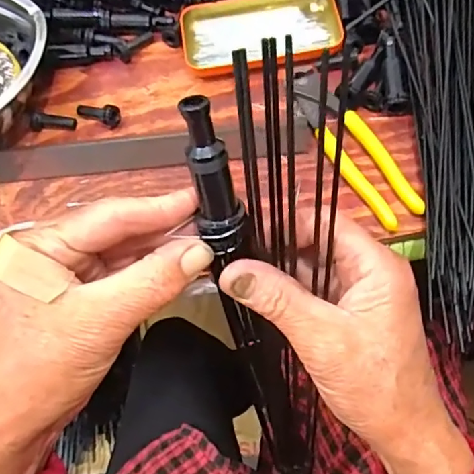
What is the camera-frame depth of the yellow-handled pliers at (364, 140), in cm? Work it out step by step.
Edges: (297, 84), (424, 202)
Actual span parallel to the image plane ≈ 14.4 cm
Apparent span = √((424 - 297)² + (202 - 84)²) = 173 px
Focal length ≈ 530 px
Depth = focal length · actual span / apparent span = 530 · 14.4 / 173 = 44.1 cm
